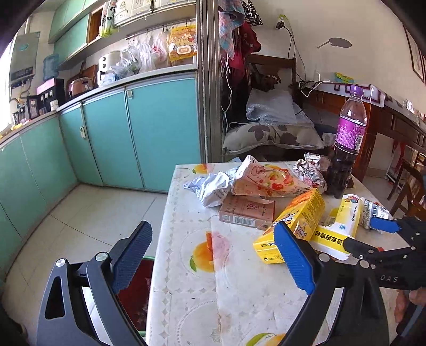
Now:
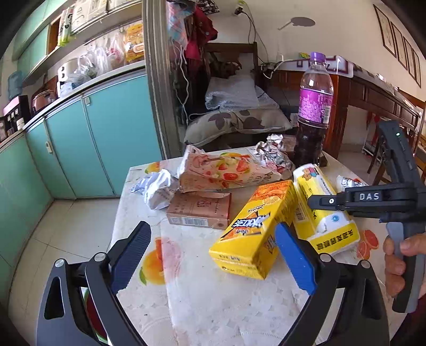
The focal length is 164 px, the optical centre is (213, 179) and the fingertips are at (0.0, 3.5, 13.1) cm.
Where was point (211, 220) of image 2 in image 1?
[259, 221]
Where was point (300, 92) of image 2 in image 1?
[340, 120]
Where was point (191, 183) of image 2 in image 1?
[242, 188]
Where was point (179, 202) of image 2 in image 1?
[230, 203]
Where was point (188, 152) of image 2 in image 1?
[250, 161]
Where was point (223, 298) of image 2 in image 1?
[263, 287]
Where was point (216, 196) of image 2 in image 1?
[263, 202]
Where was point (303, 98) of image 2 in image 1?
[341, 126]
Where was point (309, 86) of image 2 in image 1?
[347, 116]
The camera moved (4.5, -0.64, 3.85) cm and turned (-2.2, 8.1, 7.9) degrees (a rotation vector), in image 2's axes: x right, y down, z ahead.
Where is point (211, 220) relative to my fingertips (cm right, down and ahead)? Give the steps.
Match in image 1: (259, 221)
Lens distortion: too large to triangulate
Estimated depth ≈ 21.0 cm
Right of the camera ≈ -0.2 cm
Down from the camera ≈ 5.4 cm
Offset = (right, down, depth) − fingertips = (-0.2, 5.4, 21.0) − (0.0, 3.5, 13.1) = (-0.2, 1.9, 7.9) cm
Between the fingers? no
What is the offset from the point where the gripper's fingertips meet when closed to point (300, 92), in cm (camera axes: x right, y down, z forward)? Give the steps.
Match in image 1: (340, 120)
Lens distortion: too large to triangulate
Estimated depth ≈ 22.9 cm
Right of the camera ≈ 15.5 cm
Down from the camera ≈ -15.4 cm
Offset = (right, down, depth) − fingertips = (15.5, -15.4, 22.9) − (0.0, 3.5, 13.1) = (15.5, -18.9, 9.8) cm
Between the fingers? no
